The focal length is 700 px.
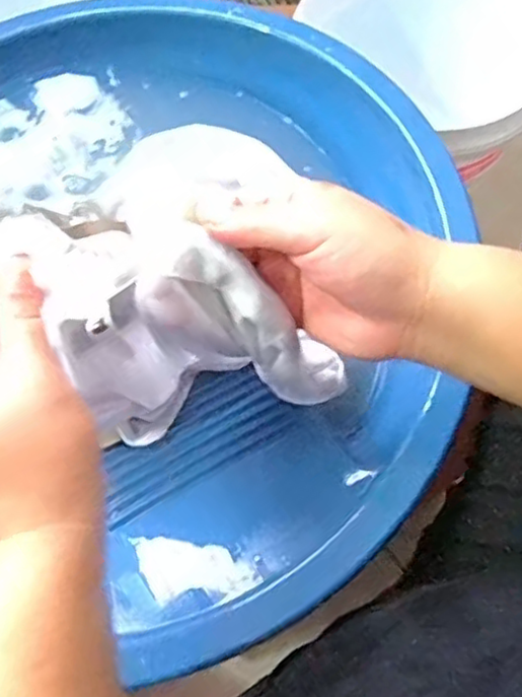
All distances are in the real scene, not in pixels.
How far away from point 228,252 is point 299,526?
0.581 ft

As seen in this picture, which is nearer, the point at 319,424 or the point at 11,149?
the point at 319,424

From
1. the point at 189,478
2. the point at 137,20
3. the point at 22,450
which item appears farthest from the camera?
the point at 137,20

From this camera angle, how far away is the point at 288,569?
397mm

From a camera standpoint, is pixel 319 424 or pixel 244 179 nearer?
pixel 319 424

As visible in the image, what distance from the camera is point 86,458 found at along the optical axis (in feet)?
0.912

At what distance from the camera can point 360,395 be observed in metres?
0.424

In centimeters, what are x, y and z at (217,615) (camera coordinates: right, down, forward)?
(-2.3, 14.2, 38.4)

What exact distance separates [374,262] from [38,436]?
15.0cm

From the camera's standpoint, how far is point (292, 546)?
0.403 metres

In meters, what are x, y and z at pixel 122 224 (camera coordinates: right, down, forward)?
(-0.108, -0.096, 0.533)

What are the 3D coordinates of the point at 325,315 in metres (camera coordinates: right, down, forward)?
(0.031, -0.016, 0.331)

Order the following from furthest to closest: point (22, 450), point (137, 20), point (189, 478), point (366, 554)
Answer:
point (137, 20) > point (189, 478) > point (366, 554) > point (22, 450)

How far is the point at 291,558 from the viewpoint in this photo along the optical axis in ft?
1.311

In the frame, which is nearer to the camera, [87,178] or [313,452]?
[313,452]

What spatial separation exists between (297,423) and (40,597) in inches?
8.46

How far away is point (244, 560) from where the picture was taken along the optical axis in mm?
402

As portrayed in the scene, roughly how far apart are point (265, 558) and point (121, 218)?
281 mm

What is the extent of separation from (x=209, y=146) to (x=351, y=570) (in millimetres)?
338

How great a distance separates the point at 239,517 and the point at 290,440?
0.180 ft

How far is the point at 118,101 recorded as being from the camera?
56.2 centimetres

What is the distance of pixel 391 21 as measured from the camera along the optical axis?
738 mm

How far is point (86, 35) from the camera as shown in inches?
21.47
